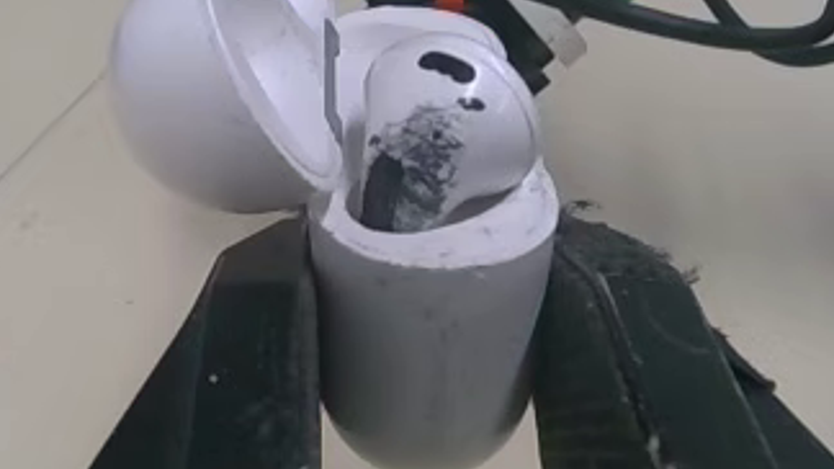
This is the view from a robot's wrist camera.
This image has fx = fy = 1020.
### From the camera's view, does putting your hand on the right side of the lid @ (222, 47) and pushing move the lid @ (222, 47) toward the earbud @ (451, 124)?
No

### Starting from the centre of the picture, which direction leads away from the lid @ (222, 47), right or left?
Right

